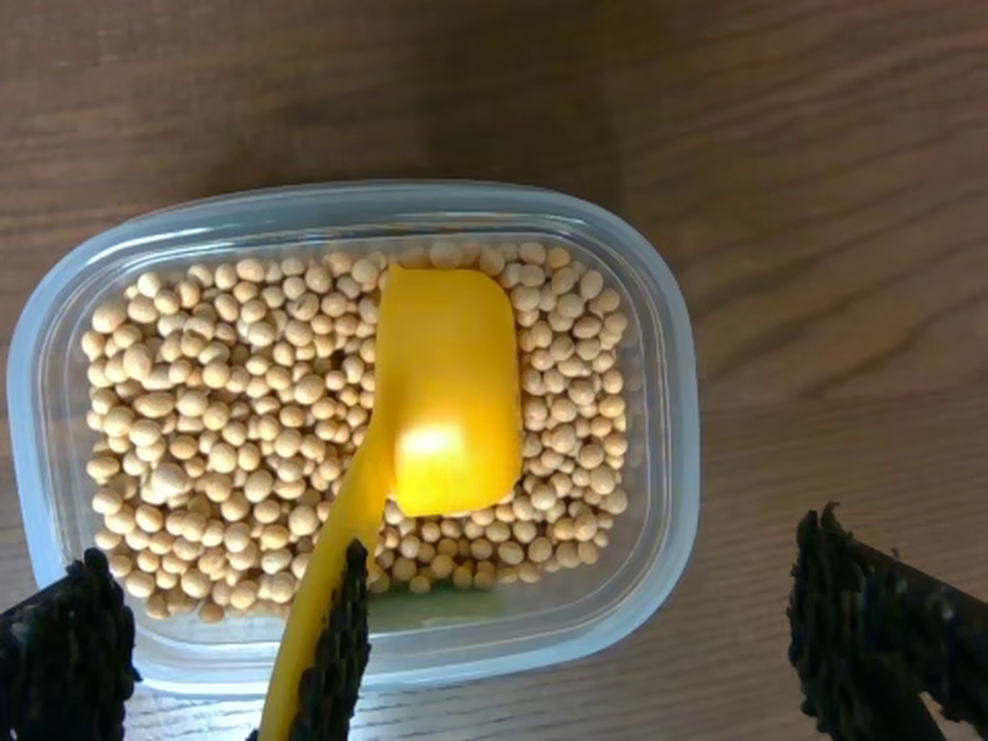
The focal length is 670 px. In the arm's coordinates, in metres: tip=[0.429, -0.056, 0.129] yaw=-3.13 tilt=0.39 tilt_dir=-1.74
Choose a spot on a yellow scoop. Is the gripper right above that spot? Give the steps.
Yellow scoop: pixel (439, 451)
Where the gripper would land: (421, 504)
Error right in the image ≈ 0.004 m
Error up in the image ≈ 0.014 m
Image right, in the arm's axes = (cos(yaw), sin(yaw)) = (cos(-3.13), sin(-3.13)) = (-1.000, -0.012)
Image up, in the arm's axes = (-sin(yaw), cos(yaw)) = (0.012, -1.000)
Move = error right × image right + error up × image up = 0.004 × (-1.000, -0.012) + 0.014 × (0.012, -1.000) = (-0.004, -0.014) m
Target = tip + move = (0.429, -0.056) + (-0.004, -0.014) = (0.425, -0.070) m
Length of the move = √((-0.004)² + (-0.014)²) = 0.015 m
Lined up (within 0.02 m)? 0.015 < 0.02, so yes
